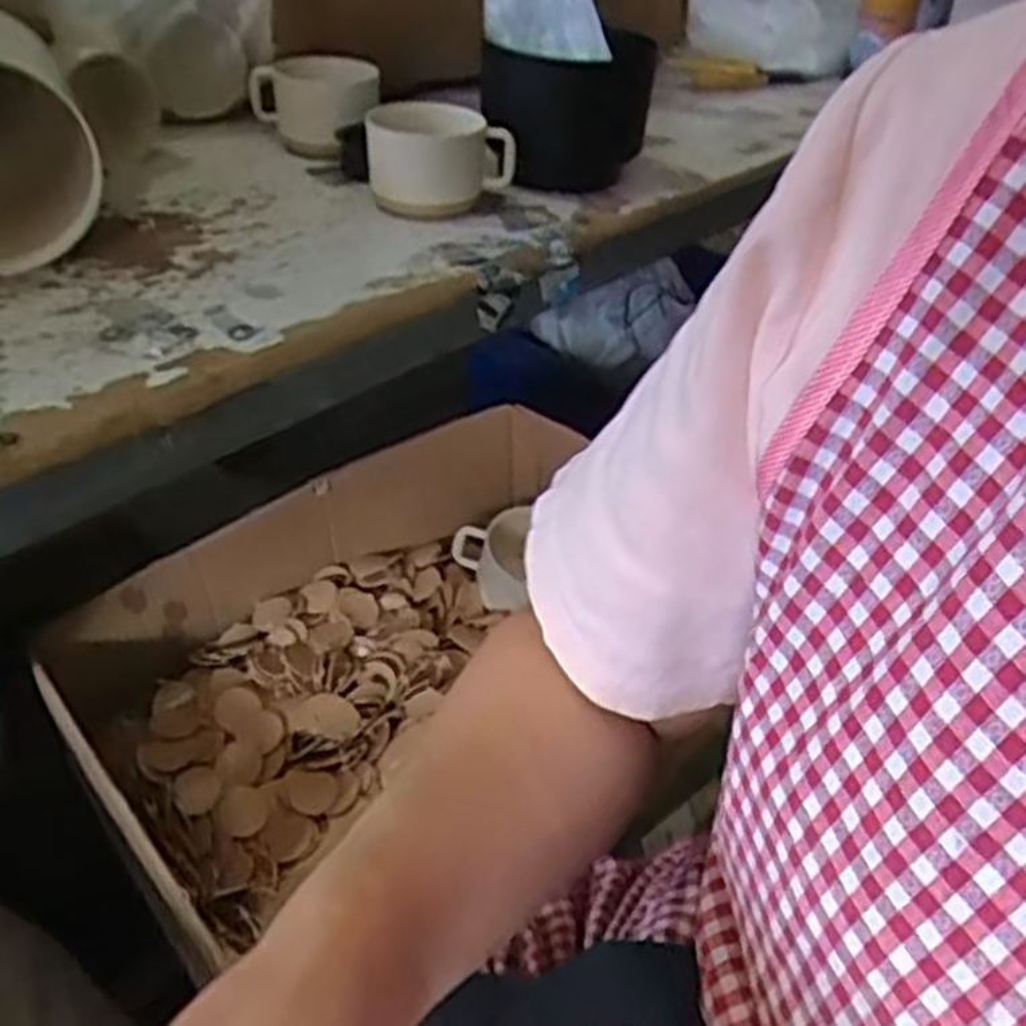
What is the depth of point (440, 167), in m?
0.763
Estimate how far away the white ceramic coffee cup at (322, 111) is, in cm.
88.5
